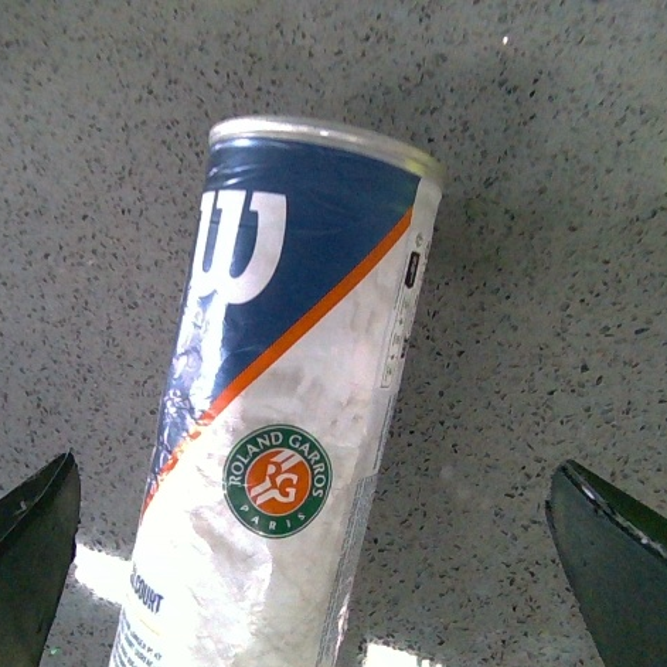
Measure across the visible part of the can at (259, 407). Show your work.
Actual size ≈ 6.3 cm
Opposite edges: (166, 390), (387, 432)
Apparent size = √((387 − 166)² + (432 − 390)²) = 225 px
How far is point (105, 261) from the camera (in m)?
0.239
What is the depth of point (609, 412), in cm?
18.6
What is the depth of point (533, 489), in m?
0.194
